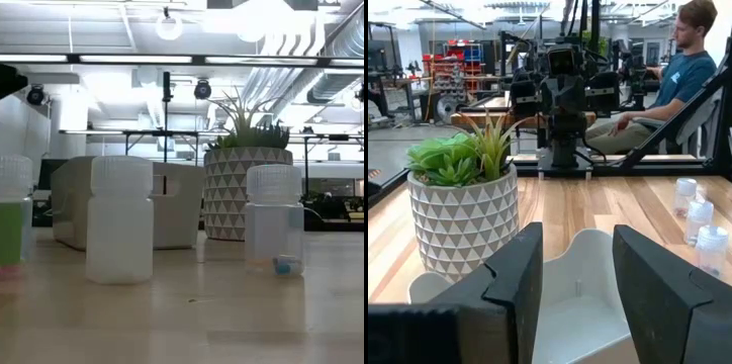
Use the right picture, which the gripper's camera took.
<question>To point my fingers straight at the basket at pixel x=579, y=294, up or down in my image?</question>
<answer>down</answer>
<question>Please estimate how far the basket at pixel x=579, y=294 lies ahead of the gripper tips along its pointing axis. Give it in cm. Digits only.</question>
<answer>19.8</answer>
